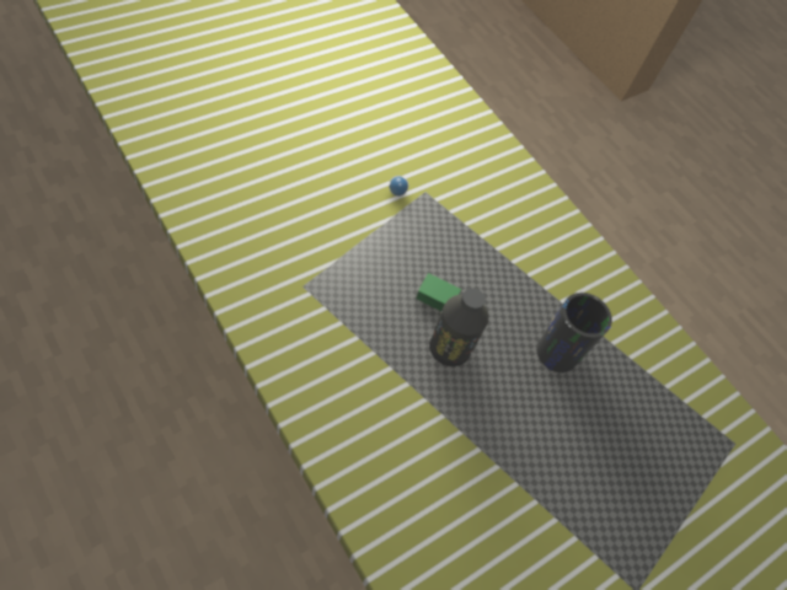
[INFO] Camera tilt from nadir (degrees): 33
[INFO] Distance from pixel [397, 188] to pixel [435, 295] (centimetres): 20.5
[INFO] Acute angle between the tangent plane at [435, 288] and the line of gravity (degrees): 90
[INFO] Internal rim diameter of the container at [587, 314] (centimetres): 6.1
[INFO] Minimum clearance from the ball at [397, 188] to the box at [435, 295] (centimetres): 16.0
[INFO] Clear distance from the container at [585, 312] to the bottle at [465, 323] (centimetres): 9.7
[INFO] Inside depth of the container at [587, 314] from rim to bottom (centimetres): 11.2
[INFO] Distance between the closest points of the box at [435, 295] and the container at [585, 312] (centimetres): 13.7
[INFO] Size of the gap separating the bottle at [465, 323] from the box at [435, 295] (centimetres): 2.2
